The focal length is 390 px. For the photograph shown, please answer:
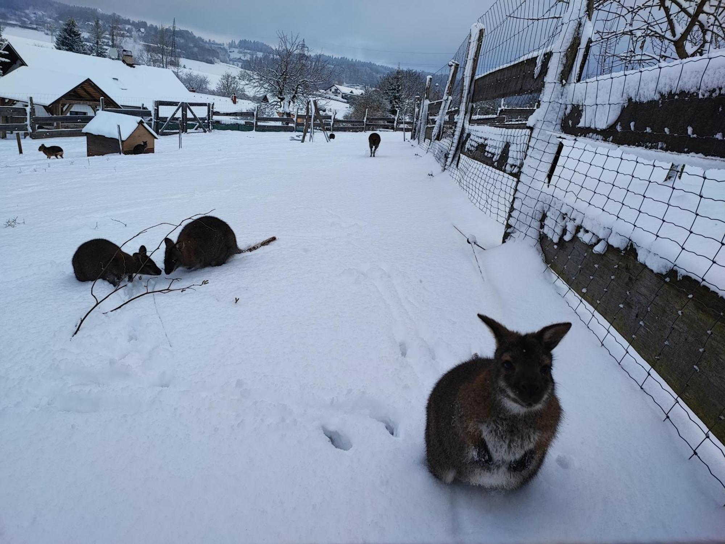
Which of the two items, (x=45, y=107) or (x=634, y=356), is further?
(x=45, y=107)

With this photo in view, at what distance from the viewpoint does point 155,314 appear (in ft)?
10.5

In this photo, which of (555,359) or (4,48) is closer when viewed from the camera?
(555,359)

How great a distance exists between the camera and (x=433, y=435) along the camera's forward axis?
187 centimetres

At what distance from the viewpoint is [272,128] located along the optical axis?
2927 centimetres

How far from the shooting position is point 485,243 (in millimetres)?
4586

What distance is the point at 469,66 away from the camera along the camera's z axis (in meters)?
8.02

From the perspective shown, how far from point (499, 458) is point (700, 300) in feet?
4.45

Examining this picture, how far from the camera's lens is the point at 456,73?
37.8 feet

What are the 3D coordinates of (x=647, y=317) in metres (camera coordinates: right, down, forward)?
(1.73, 0.28, 2.36)

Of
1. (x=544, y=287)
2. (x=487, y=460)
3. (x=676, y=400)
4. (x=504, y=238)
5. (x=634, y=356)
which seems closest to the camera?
(x=487, y=460)

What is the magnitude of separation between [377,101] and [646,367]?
53.5 metres

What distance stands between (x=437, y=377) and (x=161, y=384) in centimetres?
176

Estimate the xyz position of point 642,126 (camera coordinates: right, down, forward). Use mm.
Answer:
(1776, -922, 2459)

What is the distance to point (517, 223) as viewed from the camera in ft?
13.5

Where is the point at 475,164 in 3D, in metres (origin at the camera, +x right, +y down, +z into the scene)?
(1.98, -1.87, 6.77)

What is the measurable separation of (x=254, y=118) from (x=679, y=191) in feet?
88.9

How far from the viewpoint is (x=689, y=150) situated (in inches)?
83.1

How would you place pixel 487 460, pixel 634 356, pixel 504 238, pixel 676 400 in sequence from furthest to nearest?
pixel 504 238 > pixel 634 356 > pixel 676 400 > pixel 487 460

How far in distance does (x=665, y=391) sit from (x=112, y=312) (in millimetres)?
3985

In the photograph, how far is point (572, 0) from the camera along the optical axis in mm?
3641

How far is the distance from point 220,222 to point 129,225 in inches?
74.7

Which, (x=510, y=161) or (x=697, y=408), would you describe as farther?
(x=510, y=161)
